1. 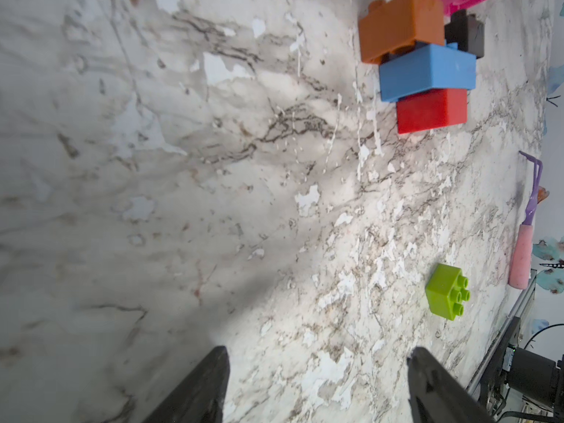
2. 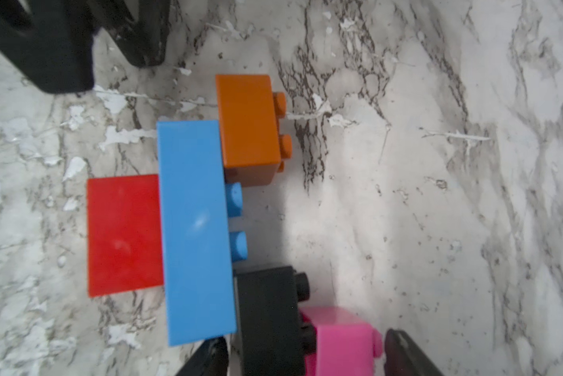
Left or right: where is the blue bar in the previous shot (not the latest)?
right
